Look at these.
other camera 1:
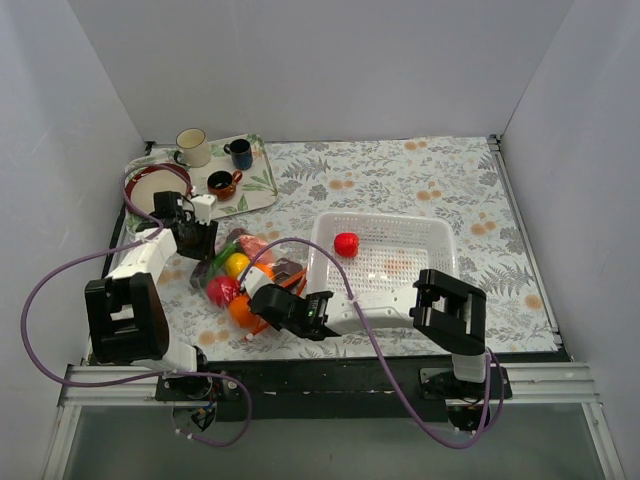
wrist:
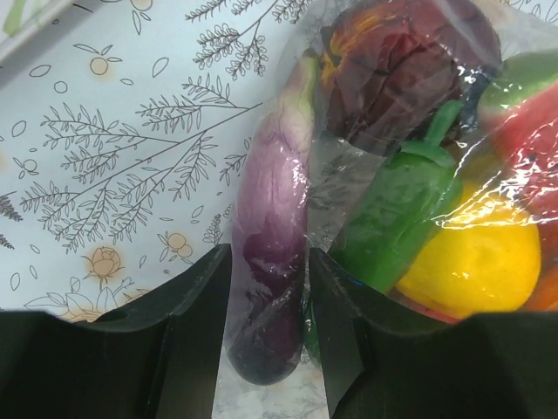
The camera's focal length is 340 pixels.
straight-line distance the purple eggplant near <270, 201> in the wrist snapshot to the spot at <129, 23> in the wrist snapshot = 11.2 centimetres
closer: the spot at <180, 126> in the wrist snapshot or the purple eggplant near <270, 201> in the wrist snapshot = the purple eggplant near <270, 201> in the wrist snapshot
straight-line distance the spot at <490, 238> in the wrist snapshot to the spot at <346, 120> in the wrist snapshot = 7.1 centimetres
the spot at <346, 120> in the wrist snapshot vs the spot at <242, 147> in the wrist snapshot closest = the spot at <346, 120> in the wrist snapshot
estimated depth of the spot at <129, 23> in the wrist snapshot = 16.0 centimetres
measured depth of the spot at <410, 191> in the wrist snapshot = 12.5 centimetres
